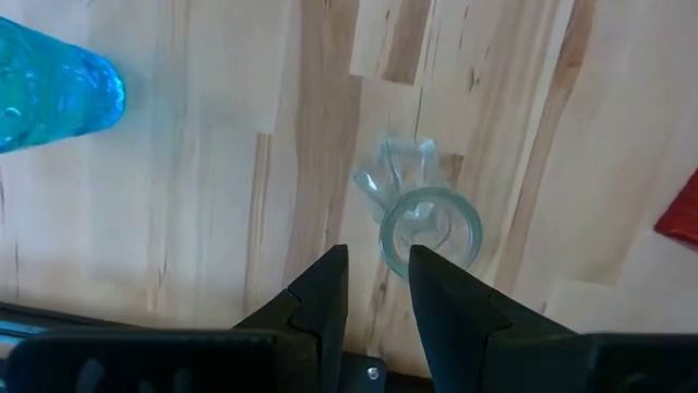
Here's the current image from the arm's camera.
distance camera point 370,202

0.254 metres.

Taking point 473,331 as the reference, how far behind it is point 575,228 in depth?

0.188 metres.

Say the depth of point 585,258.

0.256 metres.

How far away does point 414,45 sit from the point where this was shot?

0.228 metres.

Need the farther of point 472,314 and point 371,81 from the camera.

Point 371,81.

